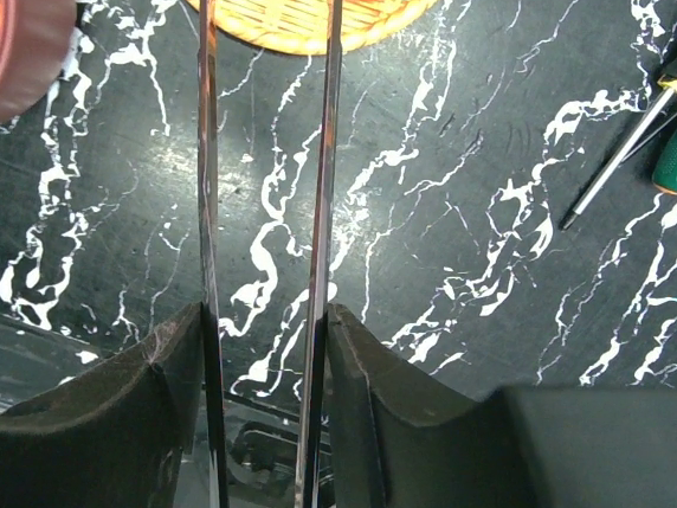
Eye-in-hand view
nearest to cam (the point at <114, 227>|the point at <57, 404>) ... The point at <57, 404>
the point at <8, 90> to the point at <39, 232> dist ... 12.2 centimetres
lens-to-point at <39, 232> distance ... 30.5 centimetres
